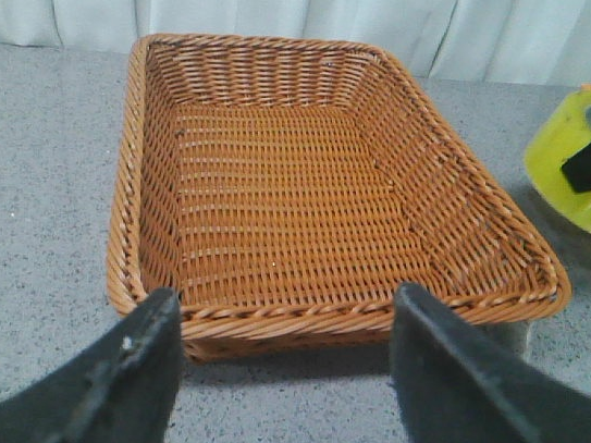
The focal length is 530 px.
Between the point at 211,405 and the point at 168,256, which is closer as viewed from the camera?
the point at 211,405

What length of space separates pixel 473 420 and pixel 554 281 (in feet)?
0.78

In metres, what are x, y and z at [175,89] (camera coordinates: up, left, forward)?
(0.119, 0.108, 0.478)

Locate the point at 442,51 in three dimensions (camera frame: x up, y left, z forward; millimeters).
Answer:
(202, -174, 634)

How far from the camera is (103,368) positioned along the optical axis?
79mm

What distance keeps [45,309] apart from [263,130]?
0.24m

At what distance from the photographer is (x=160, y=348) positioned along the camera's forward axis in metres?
0.10

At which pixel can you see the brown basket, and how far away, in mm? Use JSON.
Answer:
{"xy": [296, 174], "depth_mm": 431}

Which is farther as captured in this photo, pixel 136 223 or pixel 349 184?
pixel 349 184

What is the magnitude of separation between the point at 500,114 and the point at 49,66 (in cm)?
48.4

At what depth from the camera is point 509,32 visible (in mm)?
661

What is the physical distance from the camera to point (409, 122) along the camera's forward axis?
442mm

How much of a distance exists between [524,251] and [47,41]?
503 mm

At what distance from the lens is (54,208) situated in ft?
1.23

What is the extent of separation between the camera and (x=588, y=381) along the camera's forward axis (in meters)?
0.34

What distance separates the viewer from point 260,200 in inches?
15.71

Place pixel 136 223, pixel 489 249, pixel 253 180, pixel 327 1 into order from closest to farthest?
pixel 136 223 → pixel 489 249 → pixel 253 180 → pixel 327 1

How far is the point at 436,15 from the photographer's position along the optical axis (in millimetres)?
595
